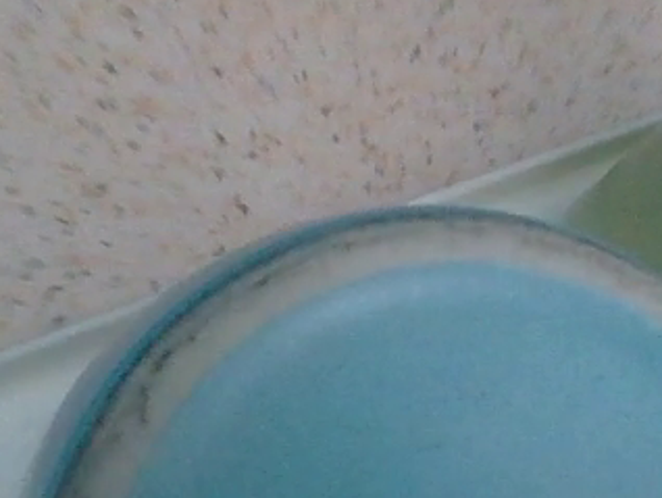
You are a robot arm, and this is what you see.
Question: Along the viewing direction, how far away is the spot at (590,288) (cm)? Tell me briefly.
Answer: About 6.1cm from the camera.

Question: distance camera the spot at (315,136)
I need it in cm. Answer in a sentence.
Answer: The camera is 22.2cm from the spot at (315,136).

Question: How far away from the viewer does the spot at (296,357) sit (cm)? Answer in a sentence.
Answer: The camera is 5.8cm from the spot at (296,357).

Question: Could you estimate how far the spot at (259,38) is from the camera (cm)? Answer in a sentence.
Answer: The camera is 23.0cm from the spot at (259,38).

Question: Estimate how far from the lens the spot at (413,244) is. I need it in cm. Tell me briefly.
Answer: Looks like 6.1cm.

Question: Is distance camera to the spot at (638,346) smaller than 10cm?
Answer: yes

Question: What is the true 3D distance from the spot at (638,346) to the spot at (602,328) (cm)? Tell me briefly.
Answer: Around 0.3cm, point to point.

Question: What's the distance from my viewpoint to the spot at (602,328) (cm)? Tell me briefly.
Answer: 6.0cm, roughly.

